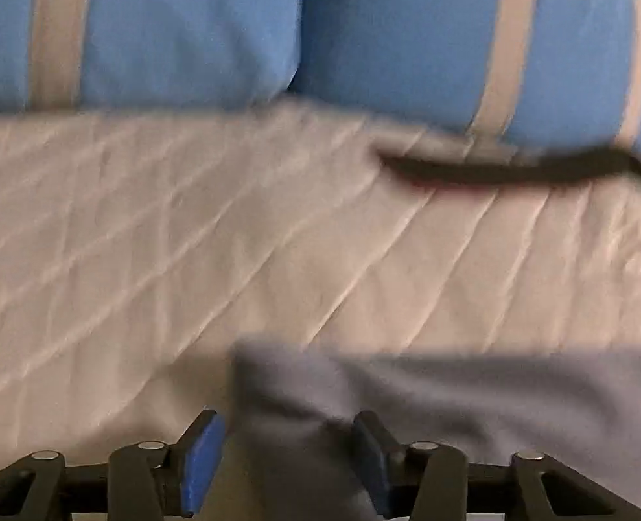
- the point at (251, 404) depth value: 19.2 cm
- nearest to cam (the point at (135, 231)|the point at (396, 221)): the point at (135, 231)
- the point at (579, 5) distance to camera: 41.1 cm
